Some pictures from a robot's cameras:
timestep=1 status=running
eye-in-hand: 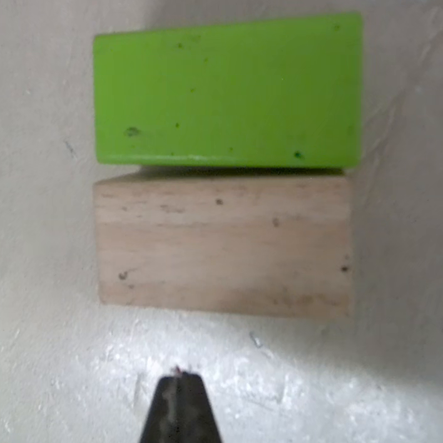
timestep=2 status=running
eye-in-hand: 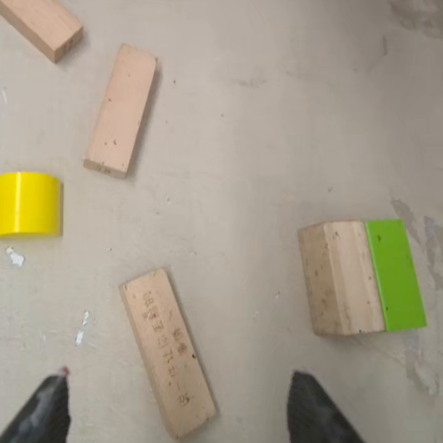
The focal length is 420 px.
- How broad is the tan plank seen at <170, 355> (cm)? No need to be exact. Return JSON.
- {"result_cm": 3}
